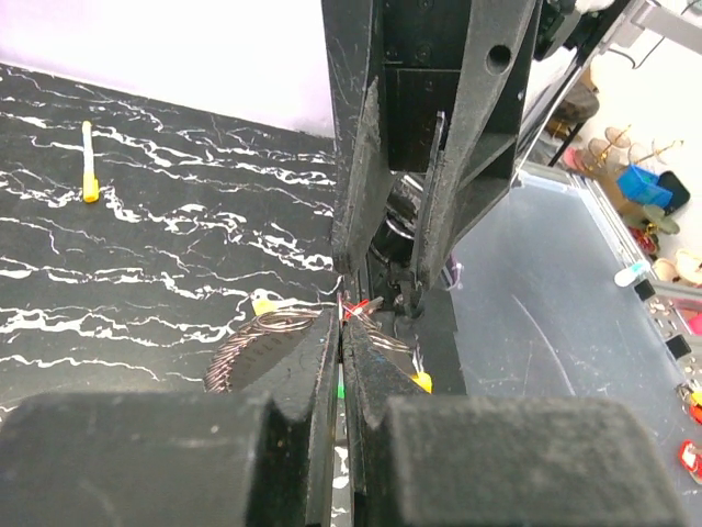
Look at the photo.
Prompt: distance from camera to point column 337, row 504? (in centimeters)
Response: Point column 337, row 504 is at a depth of 37.1 centimetres.

Prompt: distance from camera to point column 602, row 311? (in centimeters)
Response: Point column 602, row 311 is at a depth of 66.5 centimetres.

Prompt: distance from camera to point column 376, row 182? (in centimeters)
Response: Point column 376, row 182 is at a depth of 17.9 centimetres.

Prompt: distance from camera to point column 58, row 378? (in centimeters)
Response: Point column 58, row 378 is at a depth of 36.3 centimetres.

Prompt: distance from camera to point column 699, row 246? (in centimeters)
Response: Point column 699, row 246 is at a depth of 200.9 centimetres.

Prompt: distance from camera to point column 449, row 170? (in centimeters)
Response: Point column 449, row 170 is at a depth of 14.6 centimetres.

